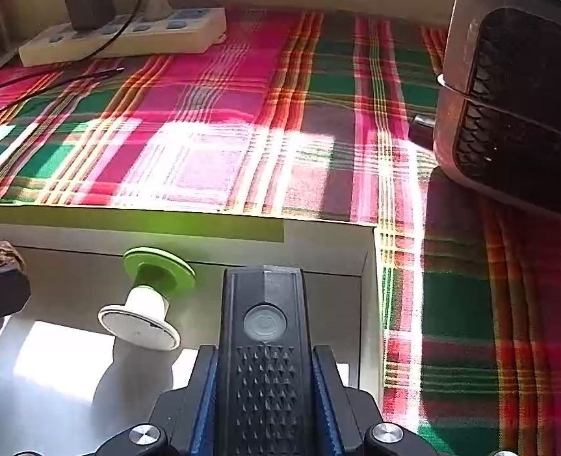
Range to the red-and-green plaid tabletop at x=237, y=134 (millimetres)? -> That's 260mm.
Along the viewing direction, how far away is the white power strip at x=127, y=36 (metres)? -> The white power strip at x=127, y=36 sits about 0.354m away.
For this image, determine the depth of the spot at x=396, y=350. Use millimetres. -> Maybe 159mm.
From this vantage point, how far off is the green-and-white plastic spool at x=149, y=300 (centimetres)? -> Its depth is about 14.6cm.
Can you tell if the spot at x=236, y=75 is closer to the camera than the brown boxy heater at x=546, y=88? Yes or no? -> No.
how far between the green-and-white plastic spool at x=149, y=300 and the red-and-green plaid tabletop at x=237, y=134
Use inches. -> Straight line: 5.8in.
